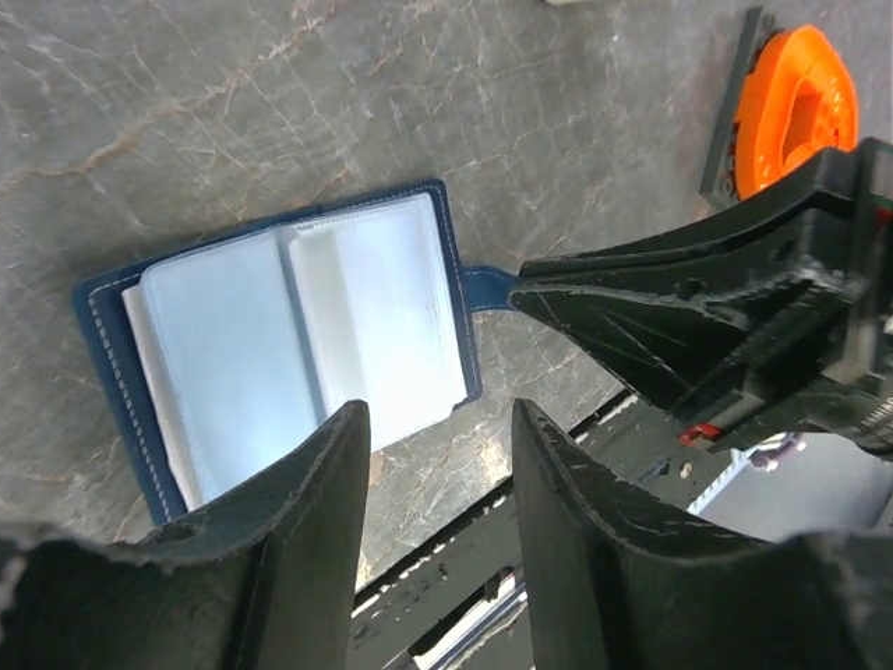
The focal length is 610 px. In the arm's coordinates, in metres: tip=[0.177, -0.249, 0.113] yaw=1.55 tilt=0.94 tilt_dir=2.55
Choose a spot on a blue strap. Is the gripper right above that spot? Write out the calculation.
Blue strap: at (487, 282)
Spot straight below the gripper: (292, 360)
Error right in the image ≈ 0.090 m
Error up in the image ≈ 0.026 m
Image right, in the arm's axes = (cos(yaw), sin(yaw)) = (cos(1.55), sin(1.55)) = (0.021, 1.000)
Image up, in the arm's axes = (-sin(yaw), cos(yaw)) = (-1.000, 0.021)
Move = error right · image right + error up · image up = 0.090 · (0.021, 1.000) + 0.026 · (-1.000, 0.021) = (-0.024, 0.091) m
New position = tip + move = (0.177, -0.249) + (-0.024, 0.091) = (0.153, -0.158) m
Length of the move = √((-0.024)² + 0.091²) = 0.094 m
Lined up (within 0.02 m)? 0.094 ≥ 0.02, so no
